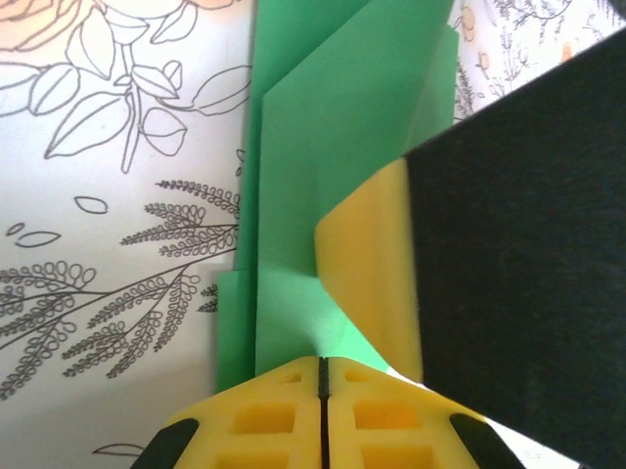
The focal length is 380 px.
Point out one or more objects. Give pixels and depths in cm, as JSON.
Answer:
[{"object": "green paper", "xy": [333, 147], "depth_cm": 10.0}]

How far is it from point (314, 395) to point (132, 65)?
0.238ft

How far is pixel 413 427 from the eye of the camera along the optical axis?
0.066 metres

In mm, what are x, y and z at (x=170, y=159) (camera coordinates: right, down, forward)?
(-31, -16, 80)

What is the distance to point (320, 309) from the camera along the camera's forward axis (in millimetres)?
99

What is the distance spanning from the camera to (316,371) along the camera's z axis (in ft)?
0.263

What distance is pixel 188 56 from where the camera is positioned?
3.20 inches

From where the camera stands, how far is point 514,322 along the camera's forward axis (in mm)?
50

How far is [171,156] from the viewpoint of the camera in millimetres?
80

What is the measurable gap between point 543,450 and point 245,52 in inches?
10.97

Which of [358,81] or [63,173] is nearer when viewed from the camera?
[63,173]

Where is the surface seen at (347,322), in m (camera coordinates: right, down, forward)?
(0.009, 0.024, 0.105)

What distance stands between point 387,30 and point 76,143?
0.089 metres

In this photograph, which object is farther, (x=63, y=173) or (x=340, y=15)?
(x=340, y=15)

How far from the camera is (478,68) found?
16.5cm

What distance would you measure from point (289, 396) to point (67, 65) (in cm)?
7.2

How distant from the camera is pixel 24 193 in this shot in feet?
0.209

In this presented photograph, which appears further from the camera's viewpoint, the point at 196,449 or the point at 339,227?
the point at 339,227
